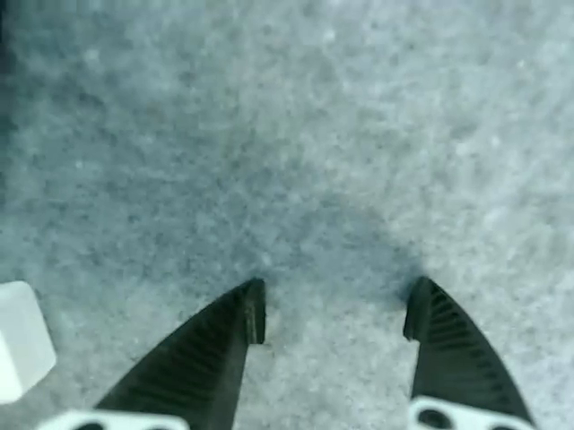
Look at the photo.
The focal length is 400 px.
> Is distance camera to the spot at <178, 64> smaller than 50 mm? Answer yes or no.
no
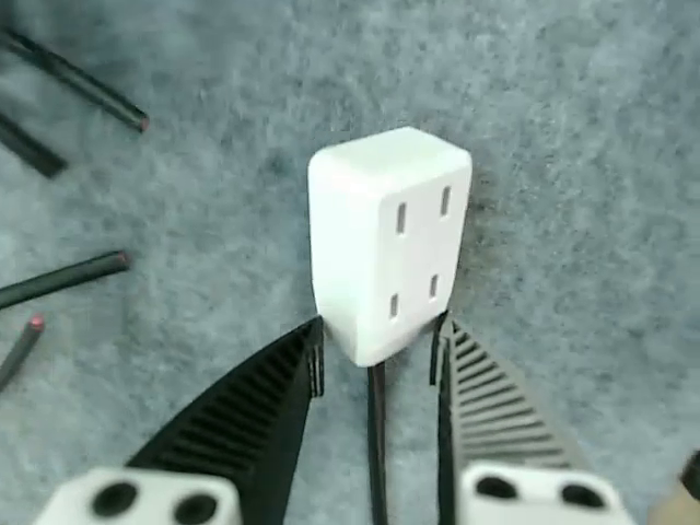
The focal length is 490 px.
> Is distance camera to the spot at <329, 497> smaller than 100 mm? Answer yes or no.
no
